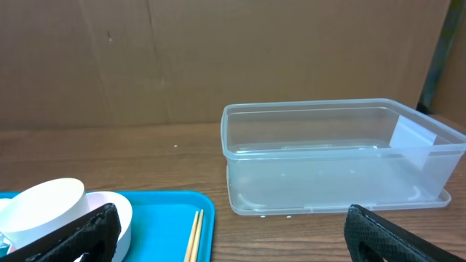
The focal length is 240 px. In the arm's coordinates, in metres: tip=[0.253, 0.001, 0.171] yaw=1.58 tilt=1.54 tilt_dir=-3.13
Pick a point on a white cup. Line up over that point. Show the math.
White cup: at (47, 206)
Where the gripper would land: below the picture
Error right in the picture: about -0.194 m
Error up in the picture: about 0.110 m
Picture right, in the arm's axes = (cos(yaw), sin(yaw)) = (cos(1.58), sin(1.58)) = (-0.009, 1.000)
Picture up, in the arm's axes = (-sin(yaw), cos(yaw)) = (-1.000, -0.009)
Move = error right * picture right + error up * picture up = -0.194 * (-0.009, 1.000) + 0.110 * (-1.000, -0.009) = (-0.108, -0.195) m
Target = tip + move = (0.253, 0.001) + (-0.108, -0.195) = (0.145, -0.194) m
Length of the move = sqrt((-0.108)^2 + (-0.195)^2) = 0.223 m
Lined up to begin with (within 0.02 m)? 0.223 >= 0.02, so no
